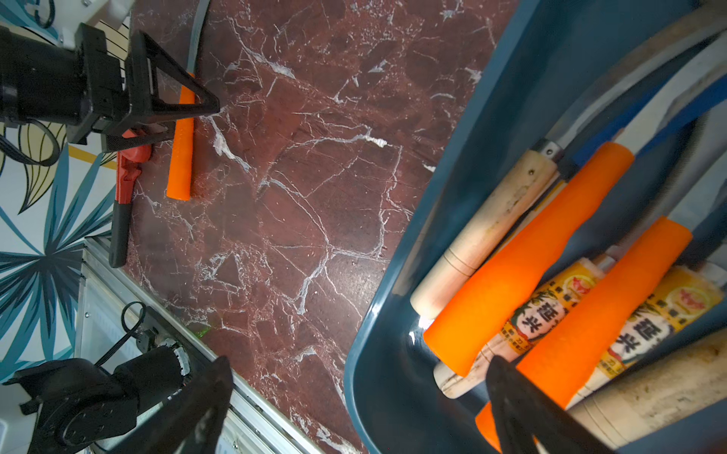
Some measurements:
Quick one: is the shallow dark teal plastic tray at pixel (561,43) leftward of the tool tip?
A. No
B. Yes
A
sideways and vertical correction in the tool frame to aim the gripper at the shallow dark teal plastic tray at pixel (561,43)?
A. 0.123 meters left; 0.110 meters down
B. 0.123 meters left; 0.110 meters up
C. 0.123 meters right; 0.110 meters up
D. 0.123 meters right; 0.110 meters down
C
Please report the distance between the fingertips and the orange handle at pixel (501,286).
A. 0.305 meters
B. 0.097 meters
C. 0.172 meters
B
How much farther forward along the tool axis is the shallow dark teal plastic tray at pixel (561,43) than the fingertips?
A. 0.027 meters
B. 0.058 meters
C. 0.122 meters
C
